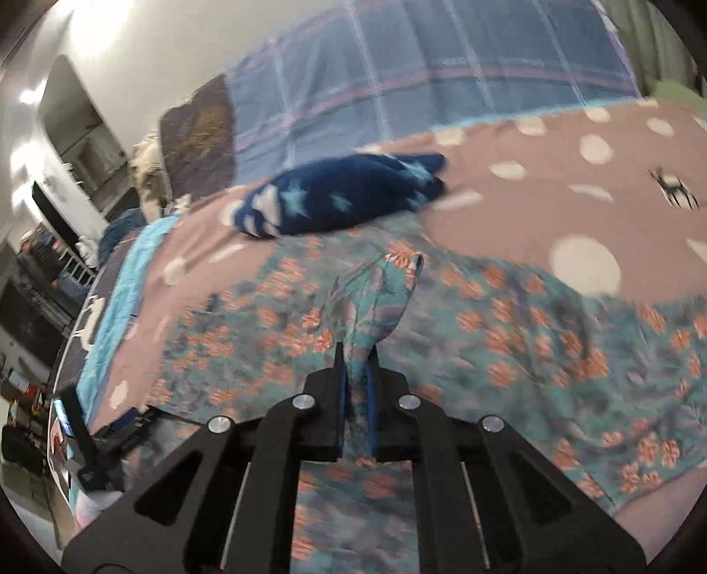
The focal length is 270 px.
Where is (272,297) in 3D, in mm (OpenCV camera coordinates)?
(-88, 18, 282)

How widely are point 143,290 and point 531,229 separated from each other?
74.7 centimetres

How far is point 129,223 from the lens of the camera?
865mm

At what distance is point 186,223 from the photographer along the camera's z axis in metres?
0.59

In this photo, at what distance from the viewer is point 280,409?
0.07 meters

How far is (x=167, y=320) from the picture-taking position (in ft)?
1.23

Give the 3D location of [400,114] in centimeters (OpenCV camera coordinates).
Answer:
(12.2, -44.4, 62.0)

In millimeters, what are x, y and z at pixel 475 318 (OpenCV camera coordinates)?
(85, 27, 178)

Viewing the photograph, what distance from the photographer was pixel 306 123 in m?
0.72

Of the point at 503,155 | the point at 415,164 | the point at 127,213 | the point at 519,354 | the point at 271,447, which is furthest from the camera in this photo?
the point at 127,213

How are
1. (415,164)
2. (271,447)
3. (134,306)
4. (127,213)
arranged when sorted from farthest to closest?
(127,213), (134,306), (415,164), (271,447)

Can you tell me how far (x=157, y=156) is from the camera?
92.3cm

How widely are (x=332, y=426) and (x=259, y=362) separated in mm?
184

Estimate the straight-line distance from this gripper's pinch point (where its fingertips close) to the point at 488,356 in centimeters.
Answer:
9.2

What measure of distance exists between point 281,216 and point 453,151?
364 millimetres

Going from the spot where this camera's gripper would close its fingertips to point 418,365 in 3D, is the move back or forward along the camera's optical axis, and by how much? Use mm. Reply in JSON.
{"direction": "forward", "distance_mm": 49}

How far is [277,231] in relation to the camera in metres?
0.42

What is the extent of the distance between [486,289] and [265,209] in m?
0.36

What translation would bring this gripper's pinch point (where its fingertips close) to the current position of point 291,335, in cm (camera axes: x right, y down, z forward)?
(-5.8, 1.3, 10.7)

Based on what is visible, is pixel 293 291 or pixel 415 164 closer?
pixel 293 291

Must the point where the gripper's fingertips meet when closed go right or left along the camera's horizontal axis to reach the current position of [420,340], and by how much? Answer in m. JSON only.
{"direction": "right", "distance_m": 0.046}

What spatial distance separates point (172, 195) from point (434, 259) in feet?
4.11

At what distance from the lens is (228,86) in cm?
76.6

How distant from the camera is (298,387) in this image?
197 millimetres

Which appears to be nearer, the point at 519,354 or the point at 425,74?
the point at 519,354

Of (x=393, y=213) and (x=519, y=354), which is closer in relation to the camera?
(x=519, y=354)

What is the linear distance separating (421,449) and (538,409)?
11.4 centimetres
